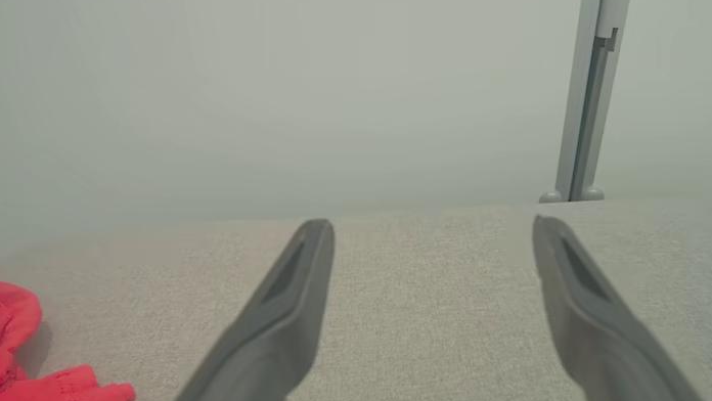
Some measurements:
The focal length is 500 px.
Compared with the spot at pixel (101, 131), is the spot at pixel (227, 387) closer to the camera? -> yes
how far away is the spot at pixel (580, 1) from the camera in this shot
Use m. Digits only. -> 0.666
closer one? the spot at pixel (685, 153) / the spot at pixel (117, 310) -> spot at pixel (117, 310)
Quick check: how far is the spot at pixel (685, 153) from the spot at pixel (227, 387) (m)? Digits only. -> 0.910
